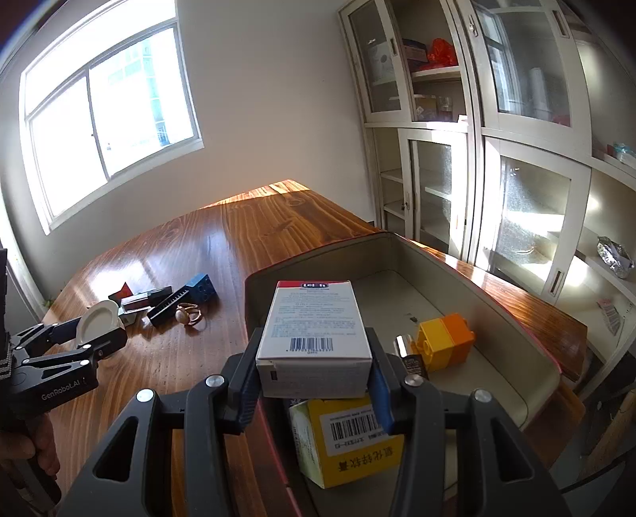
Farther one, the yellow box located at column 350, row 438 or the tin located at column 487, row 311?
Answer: the tin
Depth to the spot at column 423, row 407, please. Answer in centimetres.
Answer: 6.2 cm
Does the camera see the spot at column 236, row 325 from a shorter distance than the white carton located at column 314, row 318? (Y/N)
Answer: N
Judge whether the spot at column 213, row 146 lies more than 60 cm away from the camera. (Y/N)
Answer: Y
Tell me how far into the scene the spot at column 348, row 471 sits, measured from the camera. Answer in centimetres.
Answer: 8.7 cm
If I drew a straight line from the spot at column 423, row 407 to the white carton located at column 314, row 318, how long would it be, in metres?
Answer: 0.063 m
